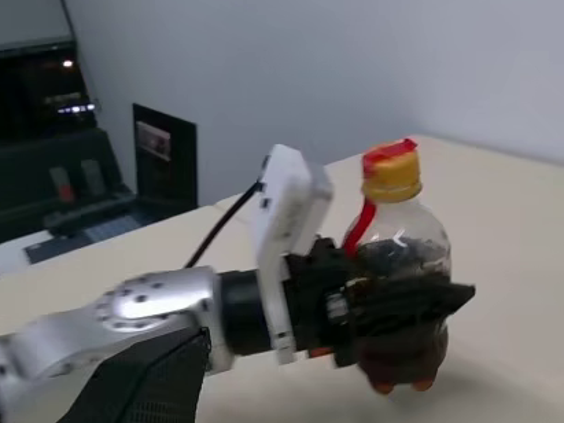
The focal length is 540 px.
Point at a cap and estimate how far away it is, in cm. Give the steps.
Pixel: (391, 165)
Edge pixels: (387, 144), (394, 202)
Span in the image = sqrt((394 - 387)**2 + (202 - 144)**2) = 58 px
Real span ~ 2.9 cm
Depth = focal length * real span / span in the image = 540 * 2.9 / 58 = 27.0 cm
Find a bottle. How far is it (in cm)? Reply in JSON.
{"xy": [394, 241], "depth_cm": 28.5}
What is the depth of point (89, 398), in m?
0.070
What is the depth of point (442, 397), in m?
0.361
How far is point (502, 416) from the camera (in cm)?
34.2
